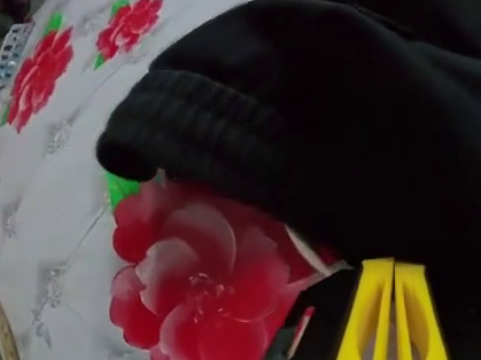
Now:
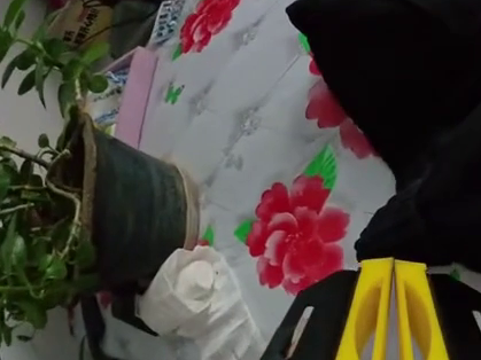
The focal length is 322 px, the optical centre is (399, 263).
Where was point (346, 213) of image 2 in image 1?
out of view
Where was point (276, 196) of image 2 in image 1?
out of view
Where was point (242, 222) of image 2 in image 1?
out of view
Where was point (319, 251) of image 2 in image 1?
out of view
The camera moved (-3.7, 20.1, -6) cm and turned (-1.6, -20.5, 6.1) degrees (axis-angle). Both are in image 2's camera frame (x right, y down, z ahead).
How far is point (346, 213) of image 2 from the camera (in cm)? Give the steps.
Match in image 1: out of view, so can't triangulate
Depth ≈ 29.1 cm
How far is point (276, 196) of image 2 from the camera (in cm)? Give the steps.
Match in image 1: out of view, so can't triangulate
Depth ≈ 31.5 cm
